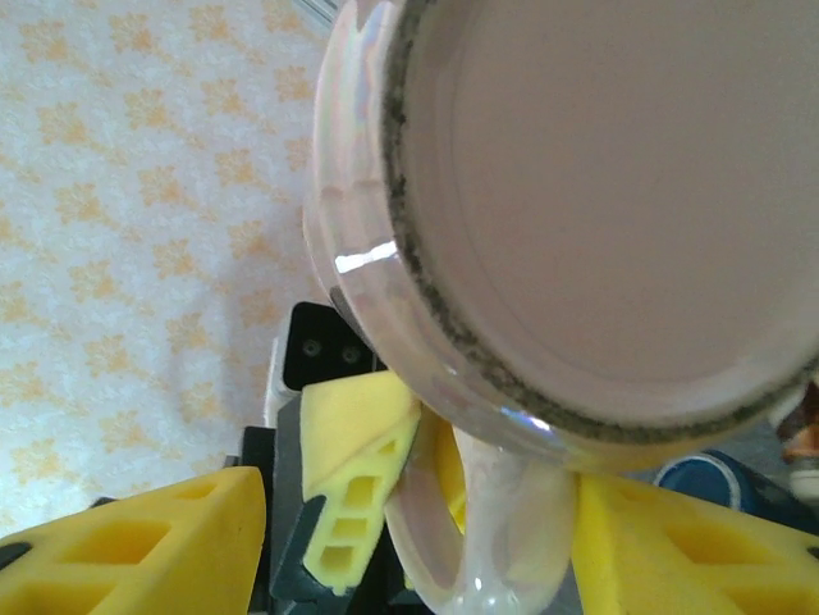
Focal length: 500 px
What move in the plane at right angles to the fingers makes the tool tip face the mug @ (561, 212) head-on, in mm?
15 millimetres right, then 58 millimetres up

